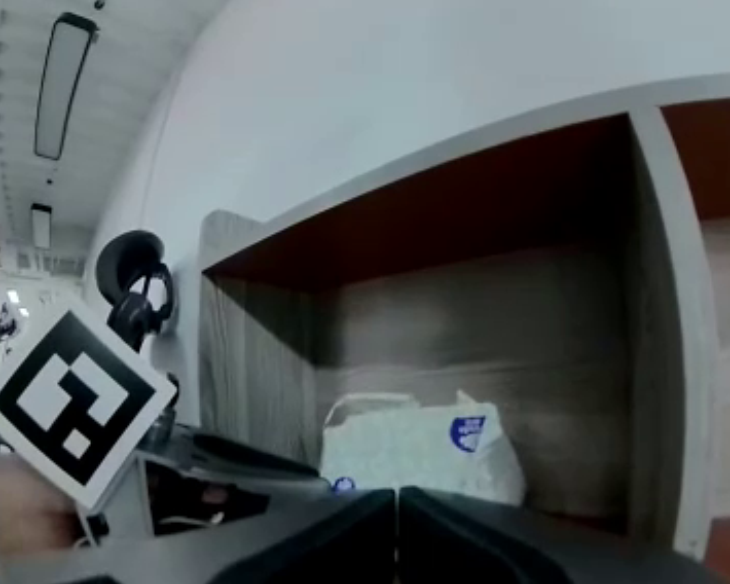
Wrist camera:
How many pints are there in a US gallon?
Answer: Eight pints.
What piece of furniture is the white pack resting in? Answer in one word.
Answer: Shelf
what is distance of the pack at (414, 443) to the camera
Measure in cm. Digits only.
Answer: 17.3
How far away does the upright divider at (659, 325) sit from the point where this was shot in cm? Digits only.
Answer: 8.7
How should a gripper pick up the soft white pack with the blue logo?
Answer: Gently, without squeezing too hard.
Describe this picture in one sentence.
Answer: A gripper's dark jaws point toward a wooden compartment holding a white plastic pack with blue markings, with a black-and-white square marker off to the left.
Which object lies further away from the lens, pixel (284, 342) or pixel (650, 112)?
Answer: pixel (284, 342)
